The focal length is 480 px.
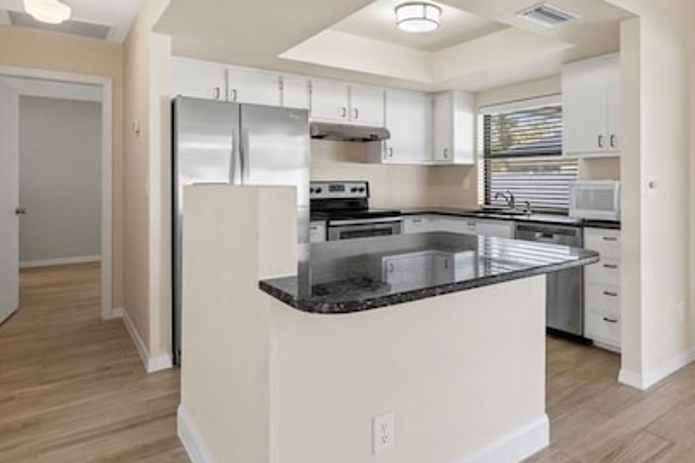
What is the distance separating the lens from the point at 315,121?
434 centimetres

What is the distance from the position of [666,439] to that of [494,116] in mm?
3490

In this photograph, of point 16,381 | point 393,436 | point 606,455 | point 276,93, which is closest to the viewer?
point 393,436

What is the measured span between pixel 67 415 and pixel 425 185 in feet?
12.6

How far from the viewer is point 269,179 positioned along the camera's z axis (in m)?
3.60

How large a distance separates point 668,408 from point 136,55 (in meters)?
4.13

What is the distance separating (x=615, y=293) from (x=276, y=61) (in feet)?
10.1

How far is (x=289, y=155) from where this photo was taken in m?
3.67

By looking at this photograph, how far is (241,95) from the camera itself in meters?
4.03

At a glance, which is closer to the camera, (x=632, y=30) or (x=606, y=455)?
(x=606, y=455)

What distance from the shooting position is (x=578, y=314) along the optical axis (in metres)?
3.45

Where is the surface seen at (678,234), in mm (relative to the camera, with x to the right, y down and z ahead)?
(2180, 30, 2903)

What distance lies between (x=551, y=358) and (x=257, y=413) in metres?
2.35

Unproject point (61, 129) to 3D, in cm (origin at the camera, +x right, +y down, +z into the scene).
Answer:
(-423, -158, 788)

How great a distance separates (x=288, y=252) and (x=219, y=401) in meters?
0.77

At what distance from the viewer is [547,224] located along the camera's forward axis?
349 cm

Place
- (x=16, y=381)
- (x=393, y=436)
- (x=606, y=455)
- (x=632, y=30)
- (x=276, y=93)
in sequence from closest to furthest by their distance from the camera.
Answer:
1. (x=393, y=436)
2. (x=606, y=455)
3. (x=632, y=30)
4. (x=16, y=381)
5. (x=276, y=93)

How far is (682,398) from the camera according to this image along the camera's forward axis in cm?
255

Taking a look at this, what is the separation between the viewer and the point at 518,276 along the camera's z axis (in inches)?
61.7

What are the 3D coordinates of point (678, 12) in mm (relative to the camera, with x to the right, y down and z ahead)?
(2149, -1414, 2723)

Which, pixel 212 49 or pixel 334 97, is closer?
pixel 212 49

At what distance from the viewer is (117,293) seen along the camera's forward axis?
4832mm

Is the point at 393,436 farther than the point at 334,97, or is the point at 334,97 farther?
the point at 334,97
